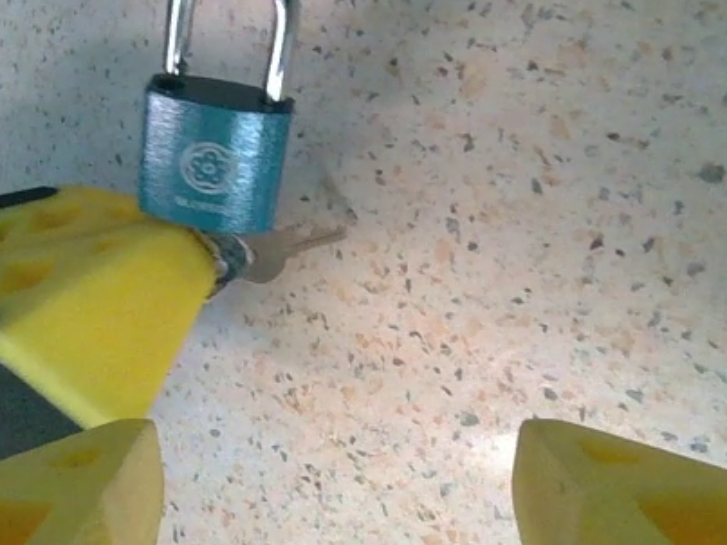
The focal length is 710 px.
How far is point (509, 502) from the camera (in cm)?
14.6
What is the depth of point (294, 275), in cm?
18.3
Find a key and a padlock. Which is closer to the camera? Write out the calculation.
Key: at (278, 246), depth ≈ 18.4 cm
Padlock: at (213, 132), depth ≈ 11.6 cm
Compare the depths: 11.6 < 18.4
Closer to the camera: padlock
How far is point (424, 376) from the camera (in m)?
0.158
